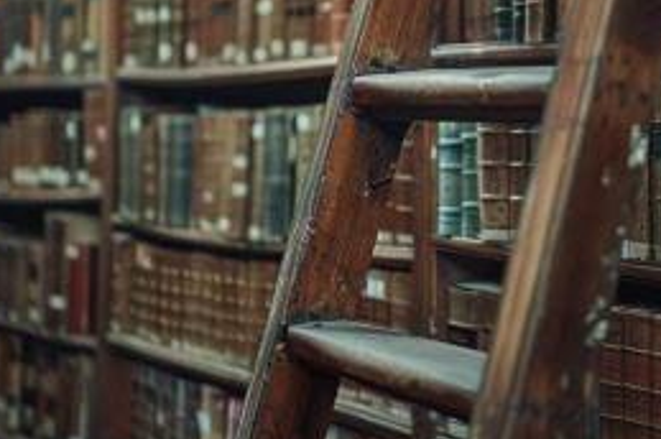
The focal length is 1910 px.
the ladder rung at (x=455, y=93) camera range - 1.91 m.
